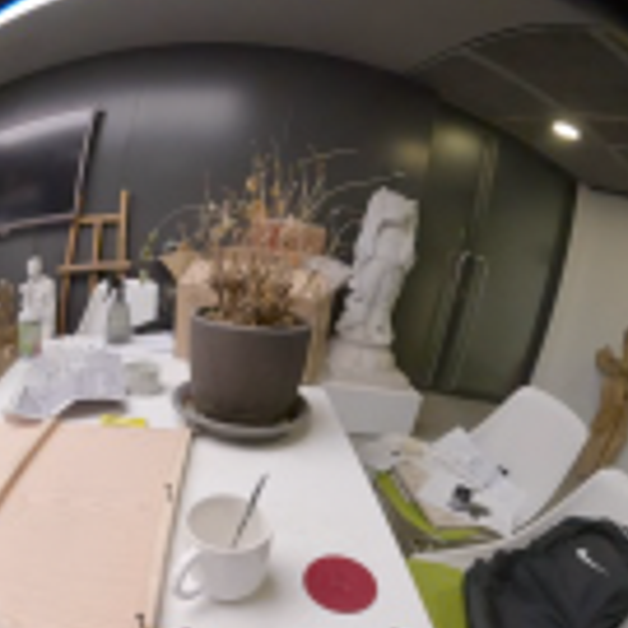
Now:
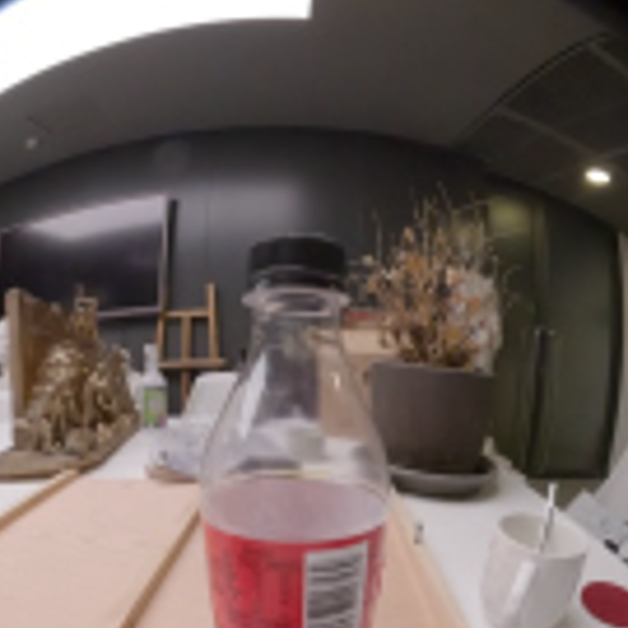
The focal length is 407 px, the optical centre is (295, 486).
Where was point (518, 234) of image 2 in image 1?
[465, 162]
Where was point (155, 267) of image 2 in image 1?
[73, 176]
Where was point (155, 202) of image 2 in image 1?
[82, 114]
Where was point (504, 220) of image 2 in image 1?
[452, 147]
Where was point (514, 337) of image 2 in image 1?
[438, 256]
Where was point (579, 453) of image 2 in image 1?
[493, 377]
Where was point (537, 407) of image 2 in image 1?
[453, 327]
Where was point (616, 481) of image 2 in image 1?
[495, 424]
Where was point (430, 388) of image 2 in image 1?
[228, 345]
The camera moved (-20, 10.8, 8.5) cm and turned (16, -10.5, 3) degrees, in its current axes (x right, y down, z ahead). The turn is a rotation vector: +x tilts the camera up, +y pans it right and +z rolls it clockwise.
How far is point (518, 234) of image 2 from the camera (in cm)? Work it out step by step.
In image 1: (465, 162)
Lens distortion: too large to triangulate
Estimated depth ≈ 249.6 cm
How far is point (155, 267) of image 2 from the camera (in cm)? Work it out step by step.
In image 1: (73, 176)
Lens distortion: too large to triangulate
Estimated depth ≈ 227.7 cm
